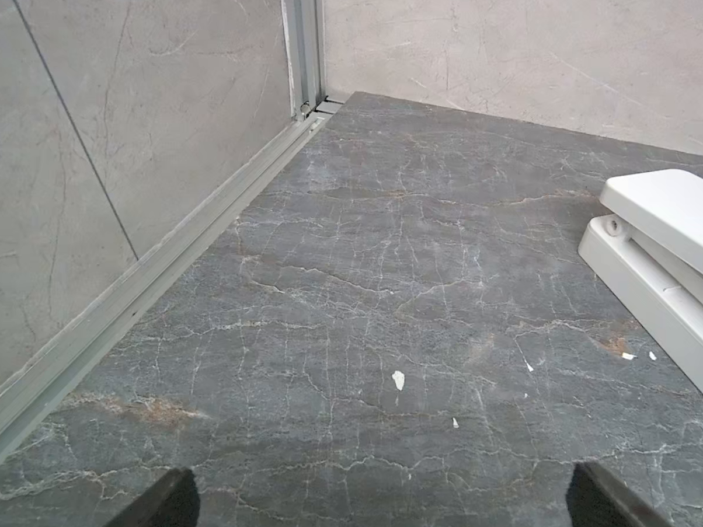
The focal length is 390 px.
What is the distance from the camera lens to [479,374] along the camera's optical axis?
196 millimetres

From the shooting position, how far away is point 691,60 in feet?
1.118

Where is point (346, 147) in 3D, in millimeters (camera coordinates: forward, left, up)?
(359, 3, 98)

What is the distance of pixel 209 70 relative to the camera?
1.162 feet

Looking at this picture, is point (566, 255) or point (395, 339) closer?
point (395, 339)

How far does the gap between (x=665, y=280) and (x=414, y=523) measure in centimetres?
17.9

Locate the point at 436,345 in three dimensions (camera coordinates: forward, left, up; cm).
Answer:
(20.9, -4.7, -4.1)

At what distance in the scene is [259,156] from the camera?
1.420 feet

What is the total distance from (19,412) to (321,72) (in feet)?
1.396

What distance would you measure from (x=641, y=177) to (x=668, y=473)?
0.156 meters

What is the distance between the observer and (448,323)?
22.0cm

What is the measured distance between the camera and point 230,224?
28.2 cm

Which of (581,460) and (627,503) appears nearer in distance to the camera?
(627,503)

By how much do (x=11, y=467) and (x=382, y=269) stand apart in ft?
0.634

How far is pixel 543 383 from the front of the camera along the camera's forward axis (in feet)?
0.628

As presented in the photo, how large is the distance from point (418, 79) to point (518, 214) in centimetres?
23.1

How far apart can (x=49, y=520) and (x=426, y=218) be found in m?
0.246

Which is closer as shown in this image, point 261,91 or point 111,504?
point 111,504

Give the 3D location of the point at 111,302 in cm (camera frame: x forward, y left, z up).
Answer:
(25.2, 14.4, -2.2)

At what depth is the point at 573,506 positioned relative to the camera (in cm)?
8.9

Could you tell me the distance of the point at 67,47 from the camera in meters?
0.247

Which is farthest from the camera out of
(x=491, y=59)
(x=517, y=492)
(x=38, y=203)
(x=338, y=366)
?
(x=491, y=59)

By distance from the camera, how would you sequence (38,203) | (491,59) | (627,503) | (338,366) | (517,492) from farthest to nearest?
(491,59), (38,203), (338,366), (517,492), (627,503)
